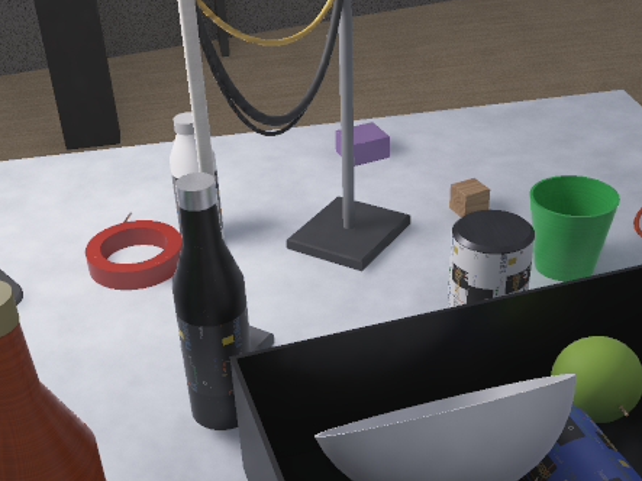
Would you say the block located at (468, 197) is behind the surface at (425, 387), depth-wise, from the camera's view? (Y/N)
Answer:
Y
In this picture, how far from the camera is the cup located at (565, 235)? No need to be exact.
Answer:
Approximately 93 centimeters
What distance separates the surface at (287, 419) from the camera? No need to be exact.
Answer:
Approximately 74 centimeters
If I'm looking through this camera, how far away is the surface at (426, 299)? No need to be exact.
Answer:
Approximately 95 centimeters
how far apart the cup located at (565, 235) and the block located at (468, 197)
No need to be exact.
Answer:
Approximately 16 centimeters
